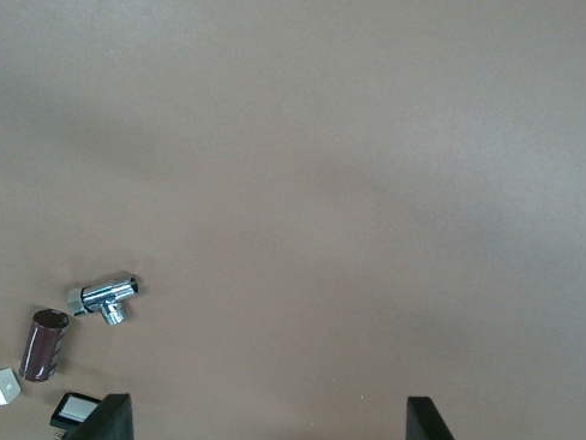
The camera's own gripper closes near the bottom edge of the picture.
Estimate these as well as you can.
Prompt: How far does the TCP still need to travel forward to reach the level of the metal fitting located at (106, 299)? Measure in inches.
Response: About 9.6 in, forward only.

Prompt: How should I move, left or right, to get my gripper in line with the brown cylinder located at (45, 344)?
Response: Confirmed: left.

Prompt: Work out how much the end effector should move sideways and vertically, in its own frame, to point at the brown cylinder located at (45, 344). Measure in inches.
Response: It's 8.5 in to the left and 1.9 in down in the gripper's frame.

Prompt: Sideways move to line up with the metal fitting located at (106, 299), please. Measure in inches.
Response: About 6.2 in to the left, I think.

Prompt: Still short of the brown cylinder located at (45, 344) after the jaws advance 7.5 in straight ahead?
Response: Yes.

